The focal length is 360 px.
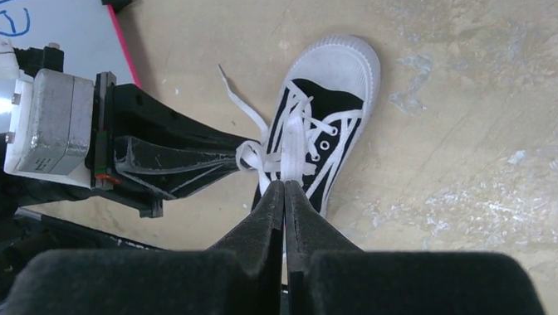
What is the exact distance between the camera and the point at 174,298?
32 mm

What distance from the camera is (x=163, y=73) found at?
1.470 feet

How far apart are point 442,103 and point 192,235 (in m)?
0.357

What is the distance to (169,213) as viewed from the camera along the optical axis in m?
0.504

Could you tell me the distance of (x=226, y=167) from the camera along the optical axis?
297 millimetres

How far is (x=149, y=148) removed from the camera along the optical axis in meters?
0.236

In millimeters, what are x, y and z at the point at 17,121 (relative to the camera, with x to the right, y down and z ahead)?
(-119, -17, 166)

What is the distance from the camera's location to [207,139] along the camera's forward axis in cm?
27.7

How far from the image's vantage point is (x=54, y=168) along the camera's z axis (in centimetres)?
18.6

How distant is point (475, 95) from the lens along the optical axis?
325 mm

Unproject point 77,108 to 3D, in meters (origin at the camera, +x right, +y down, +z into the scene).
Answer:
(-0.097, -0.024, 0.175)

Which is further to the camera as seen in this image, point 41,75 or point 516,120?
point 516,120

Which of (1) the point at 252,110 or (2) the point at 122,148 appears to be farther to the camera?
(1) the point at 252,110

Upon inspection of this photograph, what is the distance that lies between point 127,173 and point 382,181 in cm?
25.6

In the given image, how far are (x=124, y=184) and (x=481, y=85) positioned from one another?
309 mm

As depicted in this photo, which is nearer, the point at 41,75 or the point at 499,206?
the point at 41,75

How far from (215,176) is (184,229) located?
0.228 metres

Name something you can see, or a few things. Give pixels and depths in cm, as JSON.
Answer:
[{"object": "shoe", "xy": [330, 107], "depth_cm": 33.4}]
